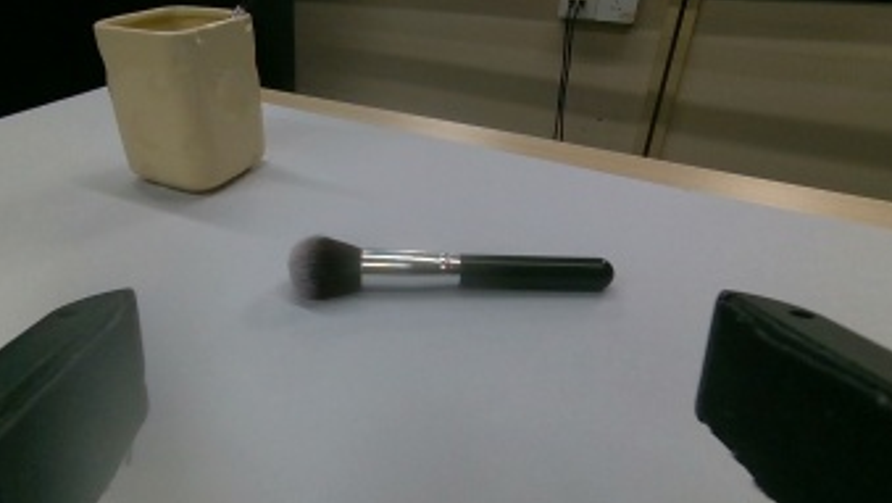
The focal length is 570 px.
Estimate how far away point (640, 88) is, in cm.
135.9
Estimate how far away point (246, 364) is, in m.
0.253
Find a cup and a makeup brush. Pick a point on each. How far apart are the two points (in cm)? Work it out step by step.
Cup: at (177, 51), depth: about 34.0 cm
Makeup brush: at (332, 264), depth: about 28.5 cm
Difference across the image: about 16.0 cm
Depth difference = 34.0 - 28.5 = 5.5 cm
Distance = sqrt(difference across the image^2 + depth difference^2) = sqrt(16.0^2 + 5.5^2) = 16.9 cm
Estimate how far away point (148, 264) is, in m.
0.324
